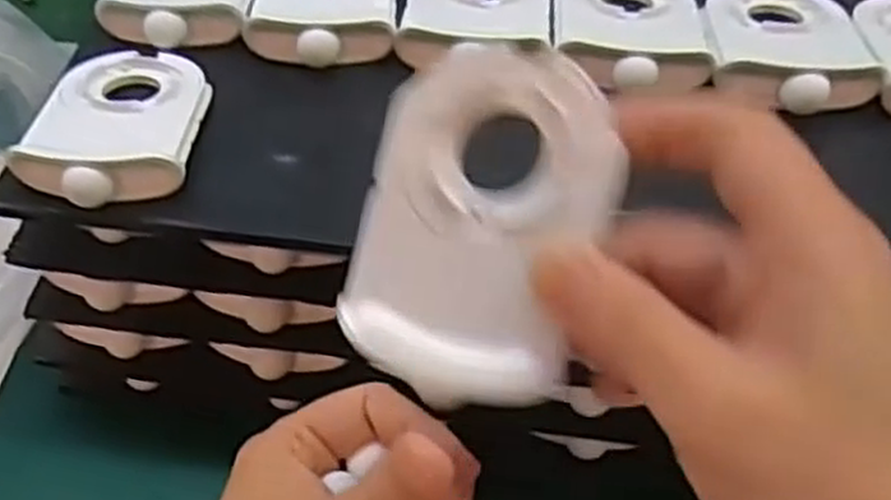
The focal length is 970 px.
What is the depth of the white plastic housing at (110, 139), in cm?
34.8
